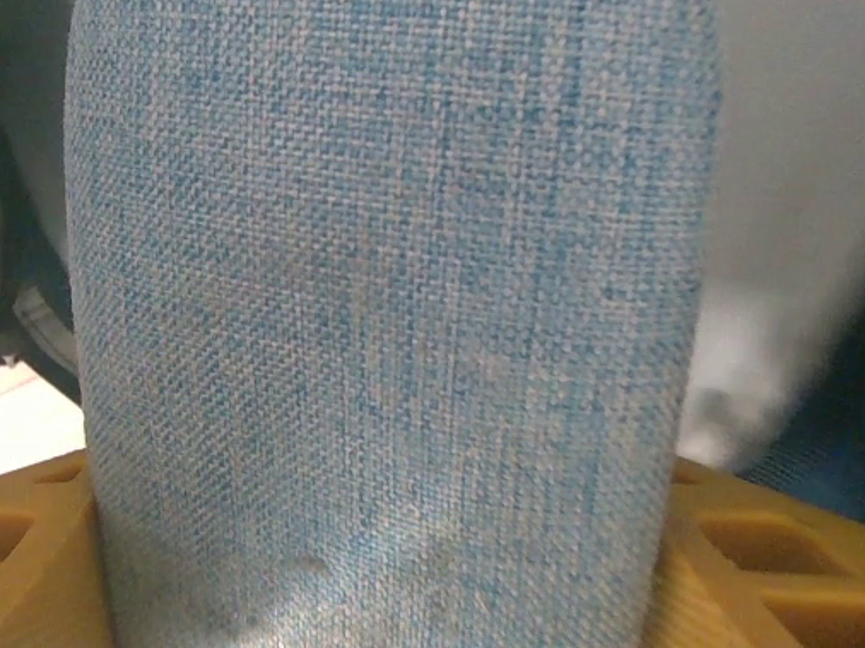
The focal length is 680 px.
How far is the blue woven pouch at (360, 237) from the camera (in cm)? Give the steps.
Real span ≈ 6.1 cm
Edge pixels: (69, 237), (698, 237)
Span in the image = 698 − 69 = 629 px
Depth = focal length × real span / span in the image = 680 × 6.1 / 629 = 6.6 cm
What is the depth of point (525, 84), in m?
0.058
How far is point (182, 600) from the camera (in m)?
0.071
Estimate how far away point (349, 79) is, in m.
0.060
